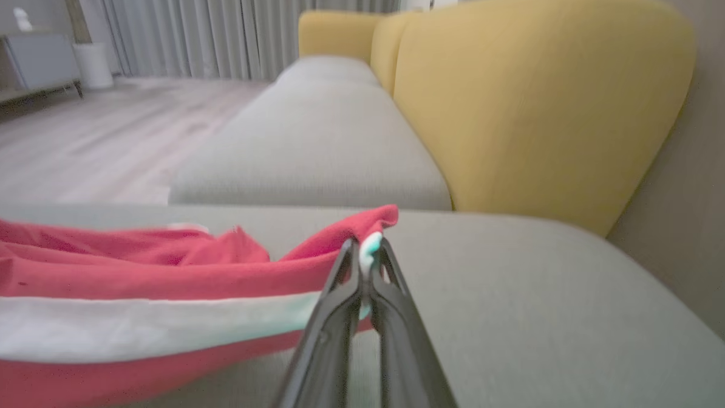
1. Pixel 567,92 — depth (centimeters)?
44.8 cm
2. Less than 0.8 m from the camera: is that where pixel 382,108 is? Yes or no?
No
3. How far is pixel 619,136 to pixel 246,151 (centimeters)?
66.8 cm
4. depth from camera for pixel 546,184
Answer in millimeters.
521 mm
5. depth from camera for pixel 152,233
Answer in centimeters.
25.2 cm
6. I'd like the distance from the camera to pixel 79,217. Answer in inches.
14.6 in
